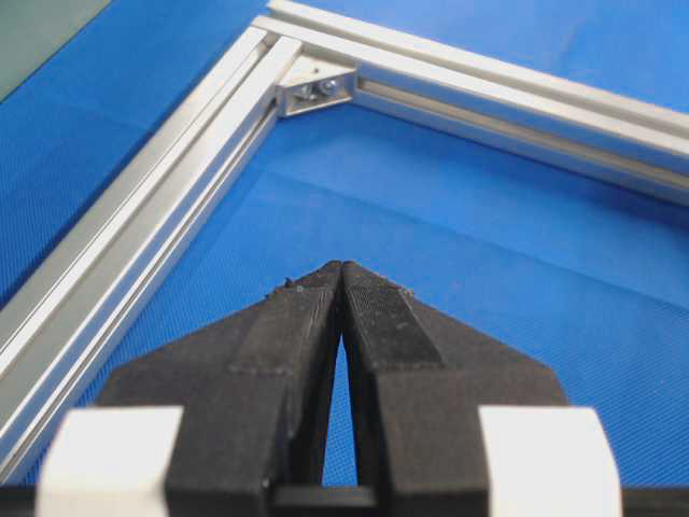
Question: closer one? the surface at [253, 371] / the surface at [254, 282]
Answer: The surface at [253, 371].

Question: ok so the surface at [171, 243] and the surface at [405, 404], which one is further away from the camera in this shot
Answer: The surface at [171, 243].

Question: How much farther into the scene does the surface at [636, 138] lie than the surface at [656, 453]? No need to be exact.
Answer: 5cm.

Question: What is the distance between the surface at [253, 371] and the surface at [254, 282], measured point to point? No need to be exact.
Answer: 17cm.

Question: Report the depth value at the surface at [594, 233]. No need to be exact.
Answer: 27cm.

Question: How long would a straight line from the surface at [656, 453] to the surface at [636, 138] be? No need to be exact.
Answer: 12cm.

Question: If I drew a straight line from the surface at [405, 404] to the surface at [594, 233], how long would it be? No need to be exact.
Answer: 22cm.

